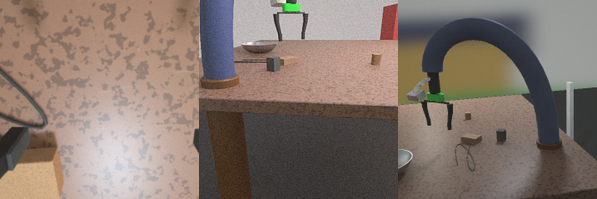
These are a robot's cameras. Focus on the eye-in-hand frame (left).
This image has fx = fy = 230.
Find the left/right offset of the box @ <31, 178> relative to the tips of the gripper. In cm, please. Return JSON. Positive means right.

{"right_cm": -7.3}

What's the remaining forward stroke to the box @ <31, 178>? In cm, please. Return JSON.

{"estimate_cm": 4.7}

